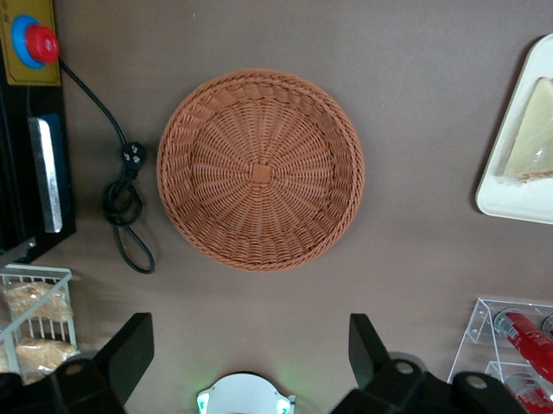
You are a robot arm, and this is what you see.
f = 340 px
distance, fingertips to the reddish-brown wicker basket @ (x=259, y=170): 36.3 centimetres
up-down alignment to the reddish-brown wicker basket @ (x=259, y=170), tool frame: 5.6 centimetres up
